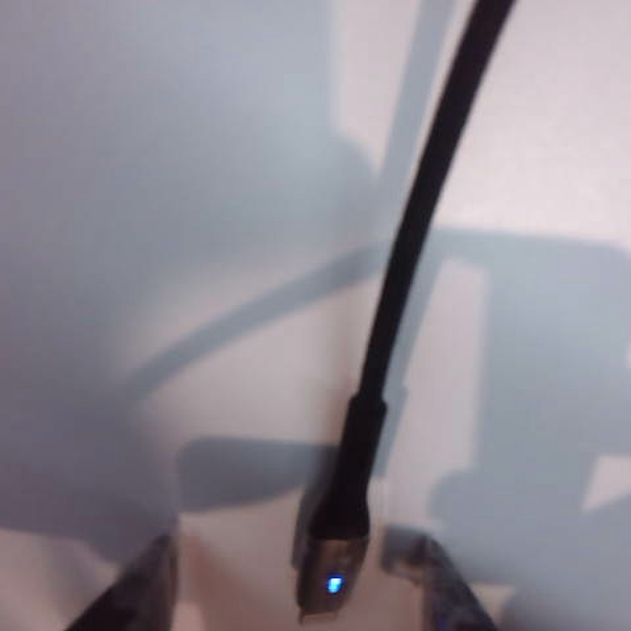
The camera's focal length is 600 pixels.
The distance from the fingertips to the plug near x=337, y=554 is 0.6 cm.
